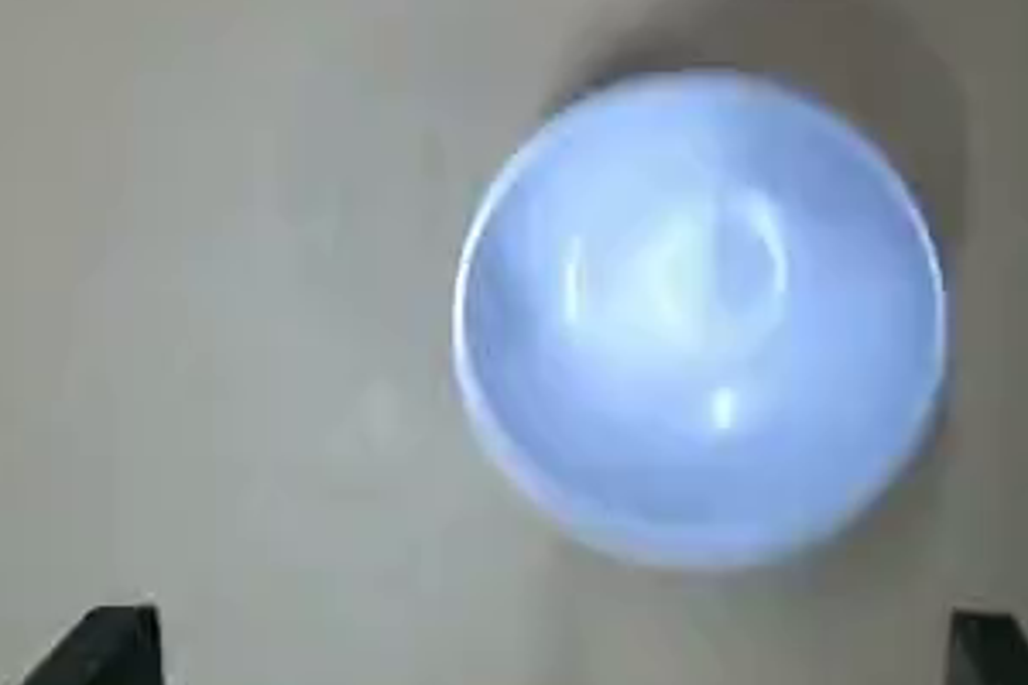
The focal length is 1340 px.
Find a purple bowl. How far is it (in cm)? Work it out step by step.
Position in the image: (704, 313)
Edges: (454, 320), (947, 320)
Span in pixels = 947 − 454 = 493 px
Actual span ≈ 14.2 cm
Distance from the camera = focal length × actual span / span in pixels = 1340 × 14.2 / 493 = 38.6 cm
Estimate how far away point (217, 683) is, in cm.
46.3
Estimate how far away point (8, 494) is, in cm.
45.4
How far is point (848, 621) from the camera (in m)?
0.448
